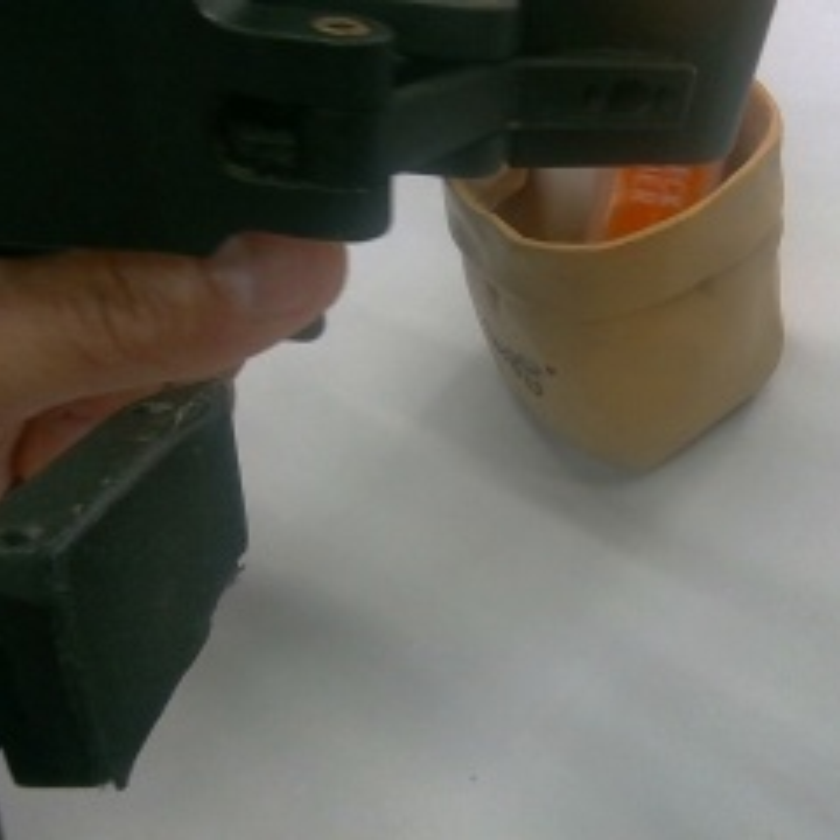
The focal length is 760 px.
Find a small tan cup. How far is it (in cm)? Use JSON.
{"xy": [631, 323], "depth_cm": 15.4}
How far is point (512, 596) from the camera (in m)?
0.186
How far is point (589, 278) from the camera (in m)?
0.144
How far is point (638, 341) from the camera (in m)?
0.158
